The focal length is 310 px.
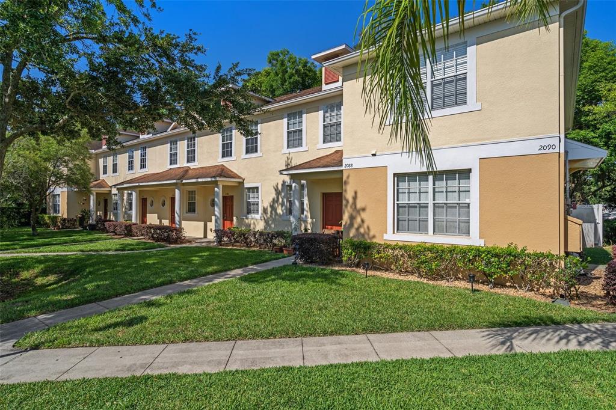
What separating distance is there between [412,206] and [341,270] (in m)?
2.83

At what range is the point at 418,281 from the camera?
26.2 ft

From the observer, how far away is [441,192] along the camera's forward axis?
8523 mm

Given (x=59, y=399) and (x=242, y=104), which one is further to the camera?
(x=242, y=104)

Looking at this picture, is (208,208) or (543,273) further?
(208,208)

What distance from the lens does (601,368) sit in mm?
3770

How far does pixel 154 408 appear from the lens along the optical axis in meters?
3.12

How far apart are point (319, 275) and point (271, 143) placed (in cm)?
876

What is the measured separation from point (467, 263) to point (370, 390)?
5.38 m

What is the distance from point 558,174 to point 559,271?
2.16 metres

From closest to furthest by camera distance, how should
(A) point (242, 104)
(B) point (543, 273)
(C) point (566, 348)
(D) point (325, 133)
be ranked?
(C) point (566, 348) < (B) point (543, 273) < (A) point (242, 104) < (D) point (325, 133)

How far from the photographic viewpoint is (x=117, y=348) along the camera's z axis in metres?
4.54

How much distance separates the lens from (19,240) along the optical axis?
738 inches

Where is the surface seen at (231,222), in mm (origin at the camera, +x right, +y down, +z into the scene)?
(-4333, 1010, 17516)

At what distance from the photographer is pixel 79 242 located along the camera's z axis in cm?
1711

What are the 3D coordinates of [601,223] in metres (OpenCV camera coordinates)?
(13.50, 0.87, 14.16)

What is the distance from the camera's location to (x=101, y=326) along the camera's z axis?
5277mm

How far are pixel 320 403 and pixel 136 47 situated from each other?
33.0ft

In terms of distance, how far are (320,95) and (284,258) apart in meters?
6.98

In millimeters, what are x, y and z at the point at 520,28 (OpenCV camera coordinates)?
(5022, -4181, 7285)

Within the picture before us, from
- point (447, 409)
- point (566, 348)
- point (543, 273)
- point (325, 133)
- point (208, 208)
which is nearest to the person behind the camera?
point (447, 409)

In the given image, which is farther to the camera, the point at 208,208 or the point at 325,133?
the point at 208,208

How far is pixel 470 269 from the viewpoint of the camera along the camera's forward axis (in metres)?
7.88
